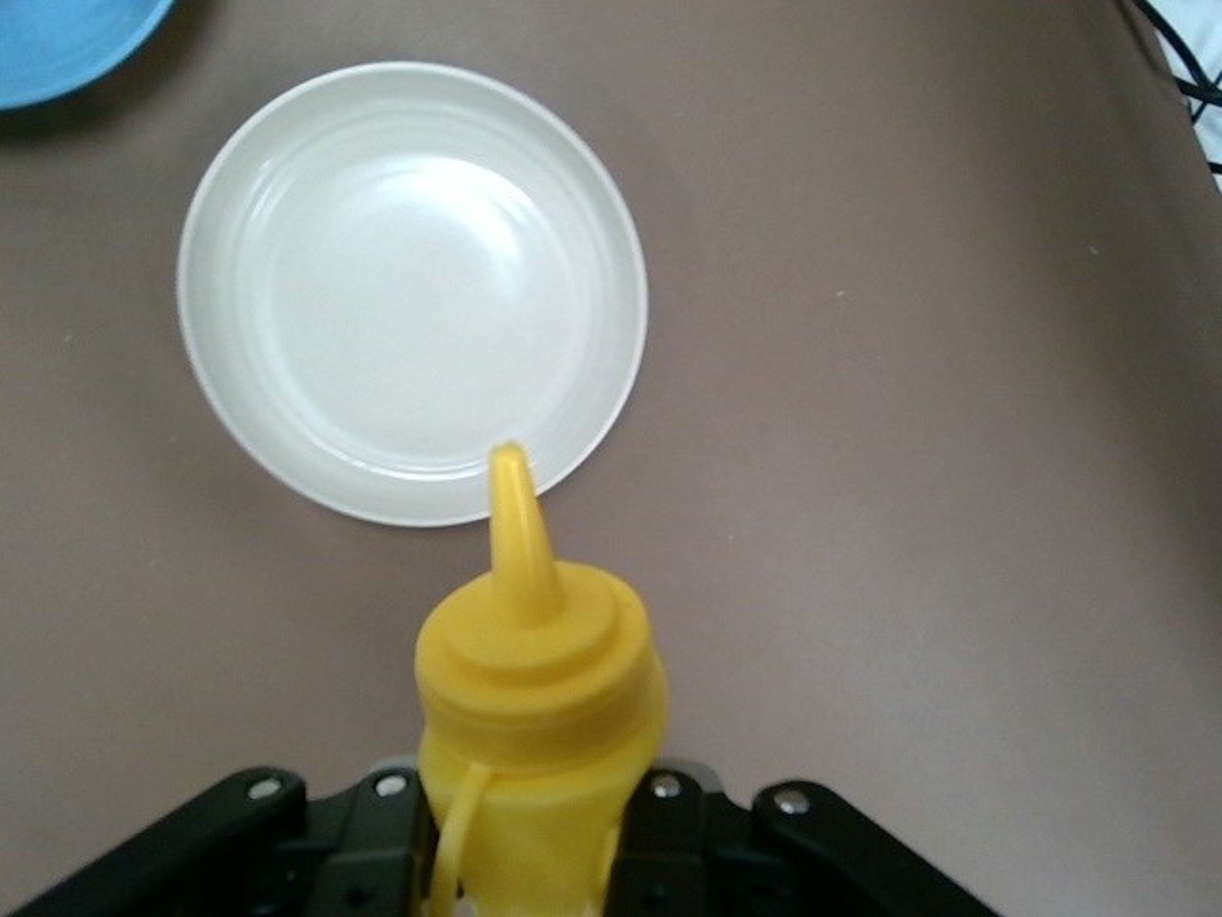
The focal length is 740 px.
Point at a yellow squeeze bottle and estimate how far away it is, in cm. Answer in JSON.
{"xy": [541, 679], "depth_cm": 10.6}
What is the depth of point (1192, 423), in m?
0.450
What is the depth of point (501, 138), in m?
0.324
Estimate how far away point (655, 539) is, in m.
0.394
